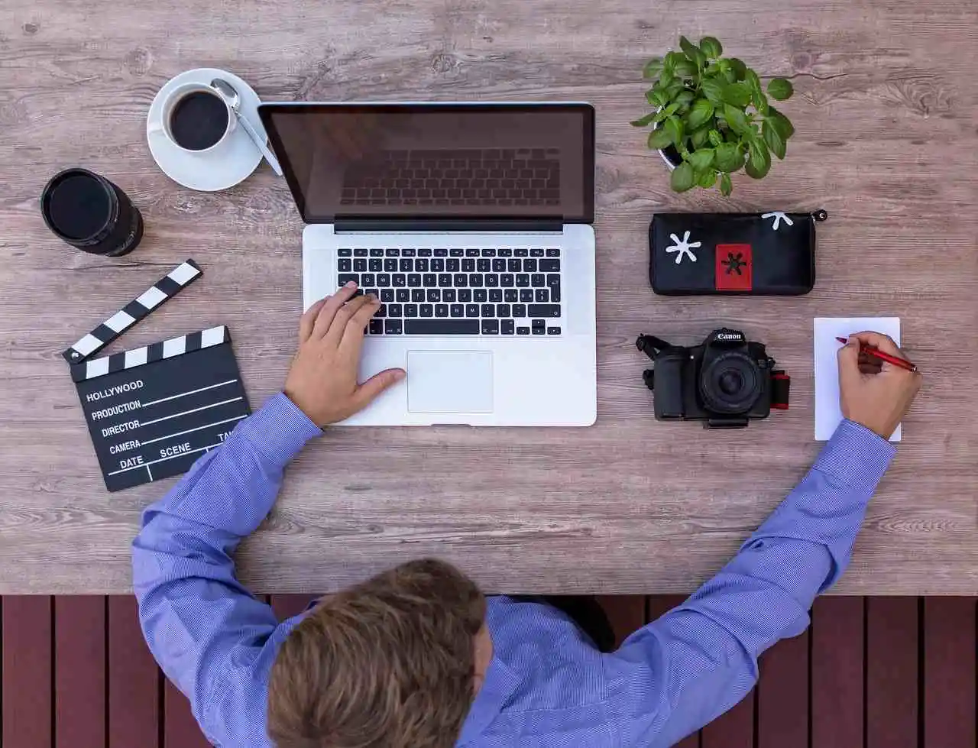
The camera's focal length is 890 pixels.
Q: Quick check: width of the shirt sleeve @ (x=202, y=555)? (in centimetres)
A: I'd estimate 17.4 cm.
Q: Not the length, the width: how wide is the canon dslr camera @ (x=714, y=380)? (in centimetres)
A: Approximately 11.4 cm.
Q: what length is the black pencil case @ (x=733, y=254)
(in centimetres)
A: That's around 19.3 cm.
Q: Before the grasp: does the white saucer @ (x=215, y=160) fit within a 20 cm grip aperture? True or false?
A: True.
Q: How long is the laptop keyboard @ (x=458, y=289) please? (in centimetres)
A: Approximately 26.8 cm.
